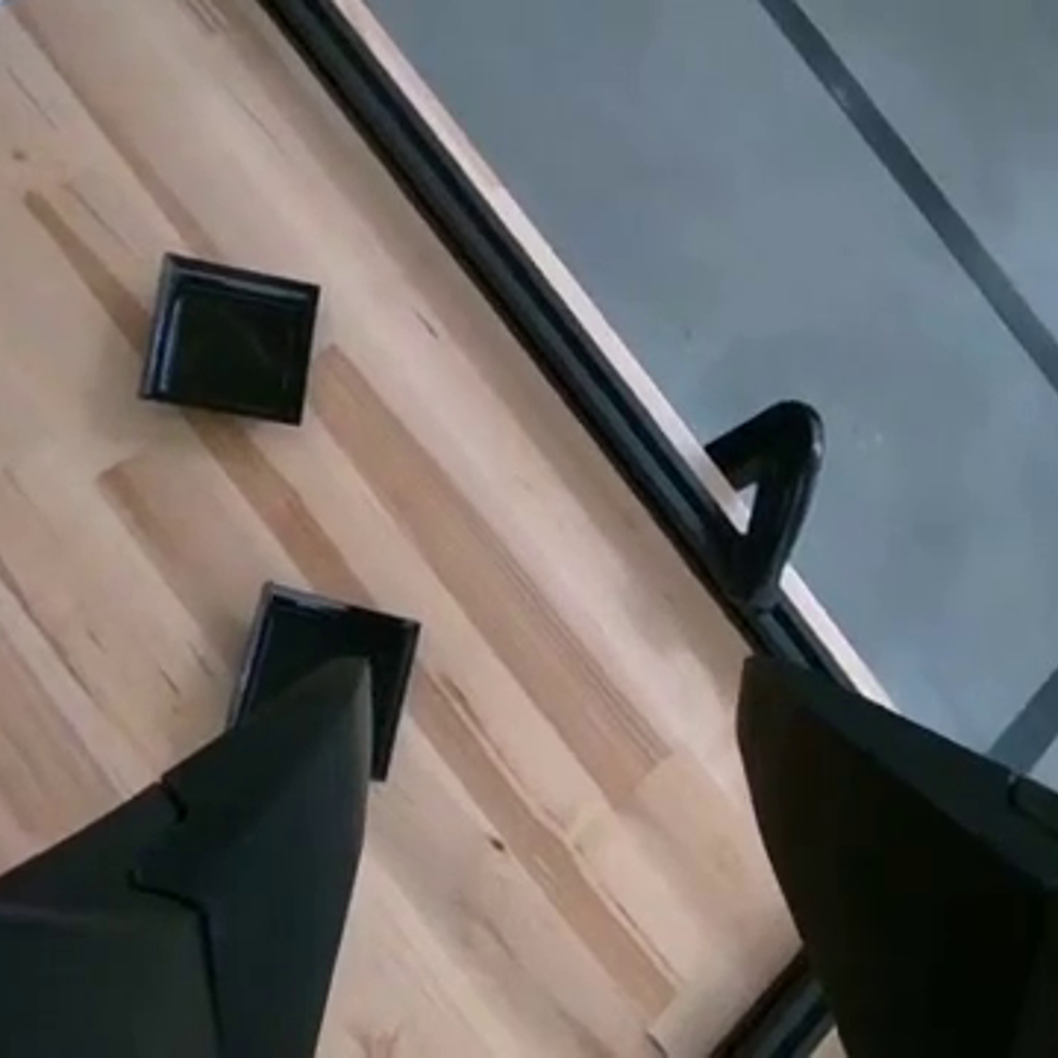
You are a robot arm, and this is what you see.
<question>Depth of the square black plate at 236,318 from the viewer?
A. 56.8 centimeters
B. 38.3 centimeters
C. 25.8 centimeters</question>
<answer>B</answer>
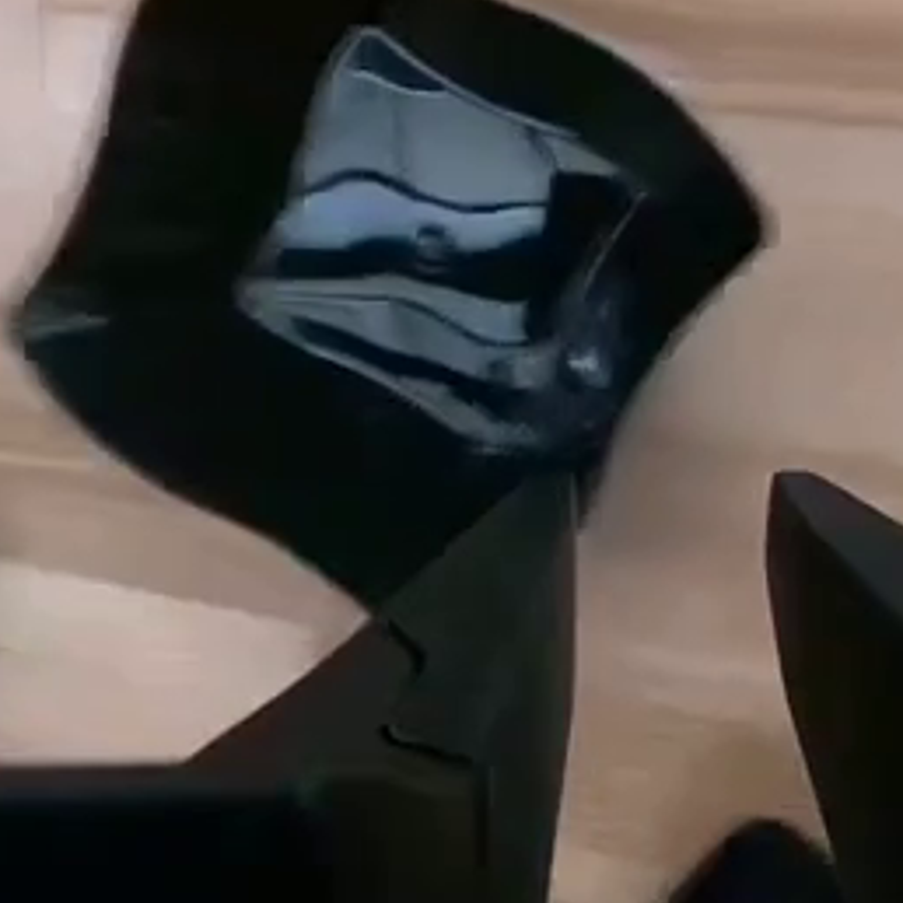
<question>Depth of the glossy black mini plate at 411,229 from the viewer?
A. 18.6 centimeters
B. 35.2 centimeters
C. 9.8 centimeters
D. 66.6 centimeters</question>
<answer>A</answer>
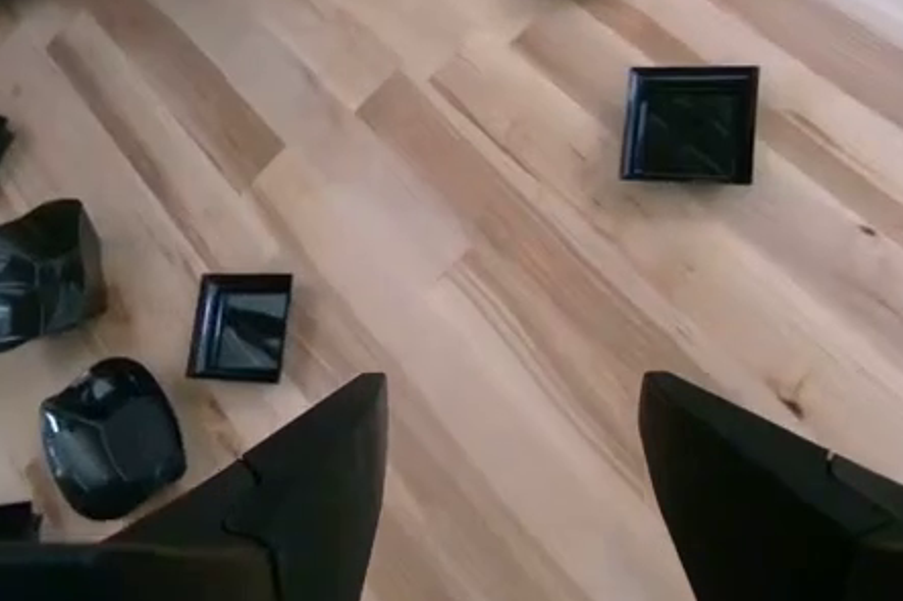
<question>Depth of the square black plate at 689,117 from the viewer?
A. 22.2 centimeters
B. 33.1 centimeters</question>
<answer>B</answer>
